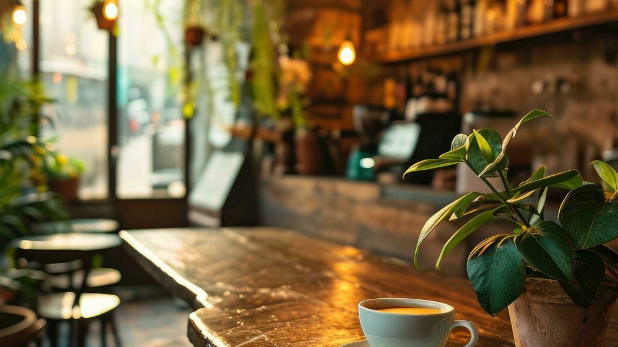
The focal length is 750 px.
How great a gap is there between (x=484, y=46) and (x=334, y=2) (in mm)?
1416

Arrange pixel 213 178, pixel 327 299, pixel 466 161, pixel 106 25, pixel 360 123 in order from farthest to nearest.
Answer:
pixel 213 178 > pixel 360 123 > pixel 106 25 > pixel 327 299 > pixel 466 161

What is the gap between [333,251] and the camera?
239cm

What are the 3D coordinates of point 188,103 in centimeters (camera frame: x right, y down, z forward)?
(-104, -60, 645)

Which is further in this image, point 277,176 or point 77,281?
point 277,176

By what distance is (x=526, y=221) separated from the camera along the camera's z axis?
103 centimetres

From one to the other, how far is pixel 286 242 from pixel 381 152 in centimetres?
220

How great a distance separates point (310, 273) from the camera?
1.97 m

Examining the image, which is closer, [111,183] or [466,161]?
[466,161]

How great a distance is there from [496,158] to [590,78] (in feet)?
11.5

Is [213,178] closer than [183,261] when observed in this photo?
No

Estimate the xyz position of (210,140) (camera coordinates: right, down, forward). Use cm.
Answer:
(-87, -29, 655)

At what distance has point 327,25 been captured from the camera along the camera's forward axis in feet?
18.0

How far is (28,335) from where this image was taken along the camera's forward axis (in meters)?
2.58

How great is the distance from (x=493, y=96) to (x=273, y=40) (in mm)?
1686

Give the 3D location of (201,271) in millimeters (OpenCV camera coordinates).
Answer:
(-289, 263, 2025)

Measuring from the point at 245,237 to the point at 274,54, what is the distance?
311cm

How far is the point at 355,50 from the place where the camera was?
5580 millimetres

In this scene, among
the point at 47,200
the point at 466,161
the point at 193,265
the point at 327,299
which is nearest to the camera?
the point at 466,161

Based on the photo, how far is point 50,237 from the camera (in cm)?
415

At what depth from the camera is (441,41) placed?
499 cm

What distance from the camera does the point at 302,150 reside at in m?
5.37

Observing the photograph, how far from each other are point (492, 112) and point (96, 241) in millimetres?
2192
